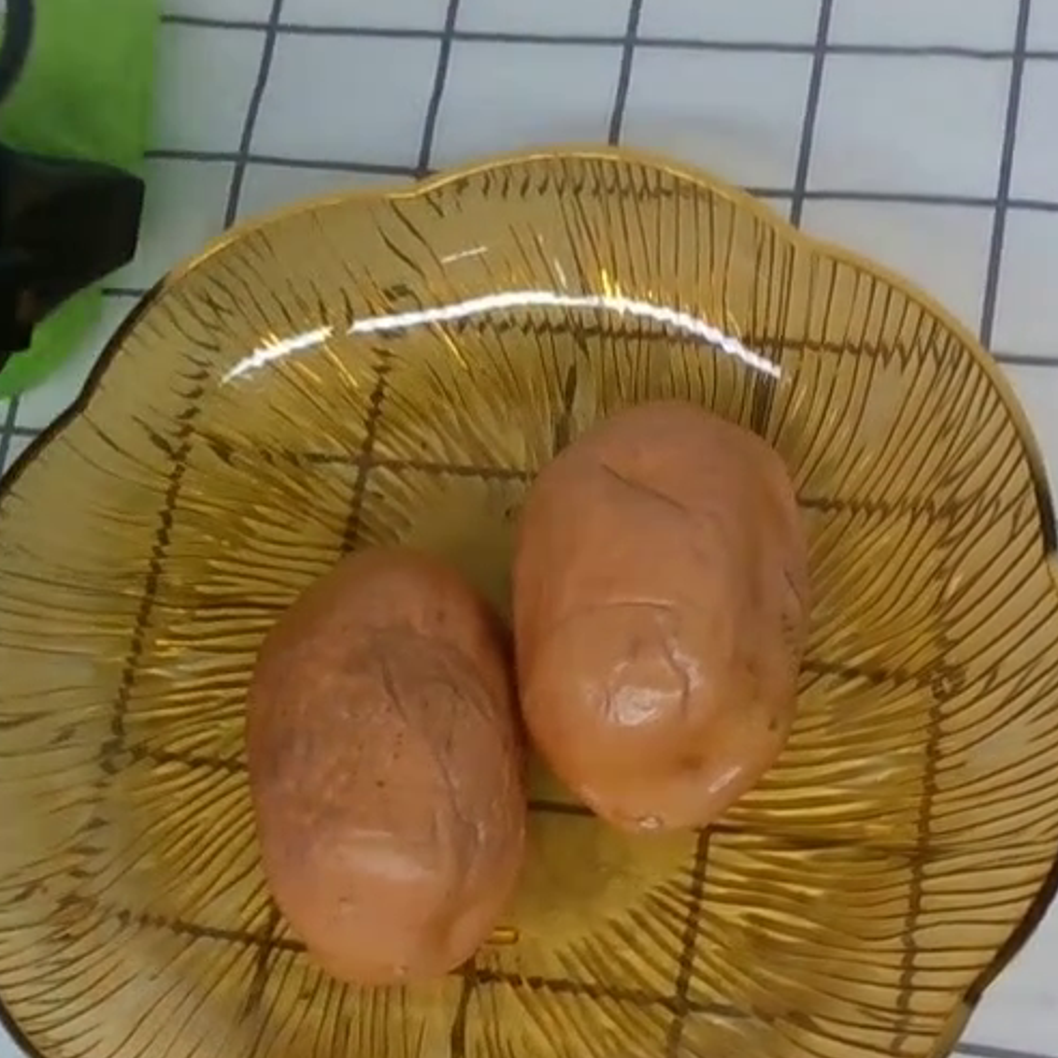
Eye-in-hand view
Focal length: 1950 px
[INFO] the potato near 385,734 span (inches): 3.6
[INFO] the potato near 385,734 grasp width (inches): 2.2
